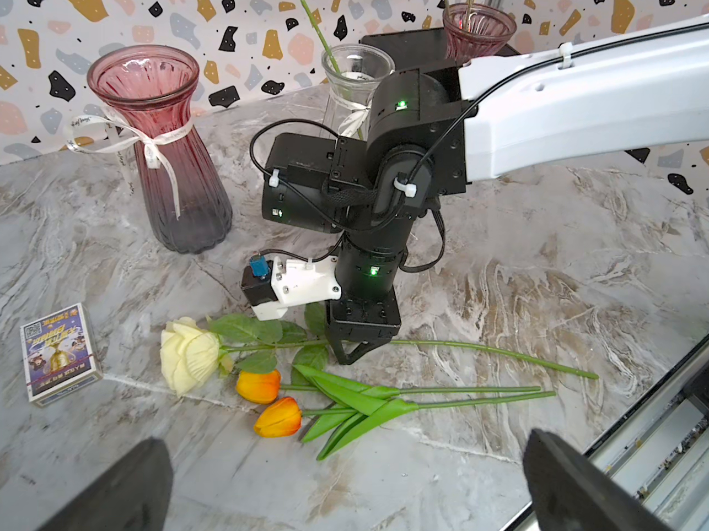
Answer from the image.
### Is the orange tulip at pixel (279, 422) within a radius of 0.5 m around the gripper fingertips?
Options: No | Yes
Yes

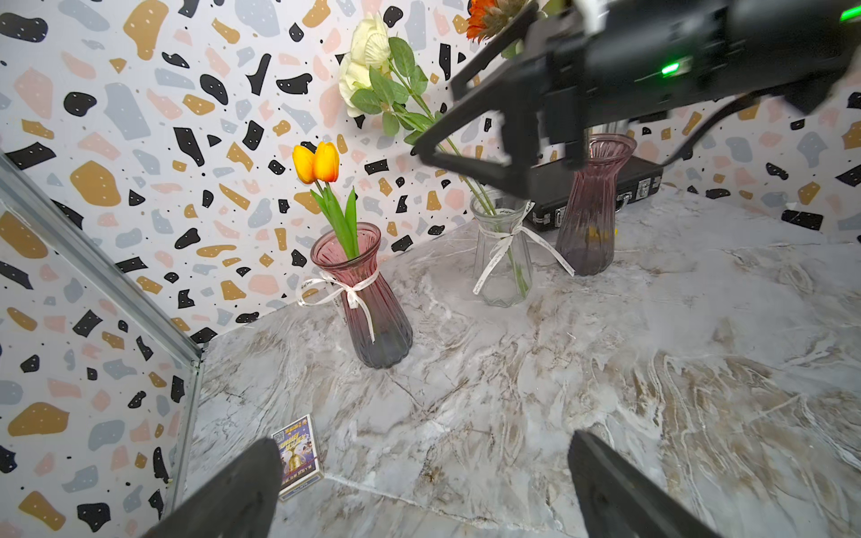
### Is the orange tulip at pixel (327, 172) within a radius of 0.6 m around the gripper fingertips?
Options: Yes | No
Yes

